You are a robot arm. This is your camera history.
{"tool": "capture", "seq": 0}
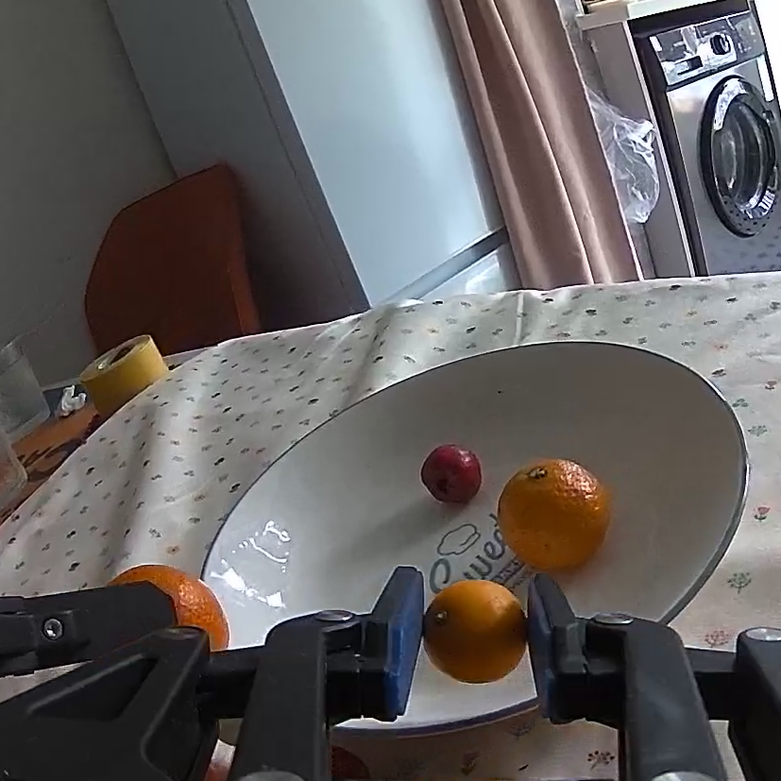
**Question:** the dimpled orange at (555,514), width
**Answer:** 0.039 meters

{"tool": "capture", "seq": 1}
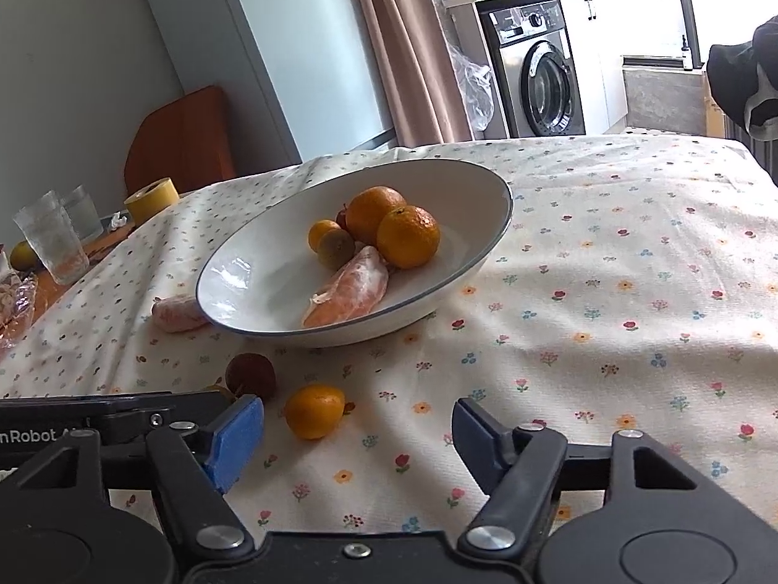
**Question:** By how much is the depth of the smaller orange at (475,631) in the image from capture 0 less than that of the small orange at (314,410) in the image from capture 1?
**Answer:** 0.074 meters

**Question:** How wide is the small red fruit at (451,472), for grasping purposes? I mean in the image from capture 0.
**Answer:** 0.026 meters

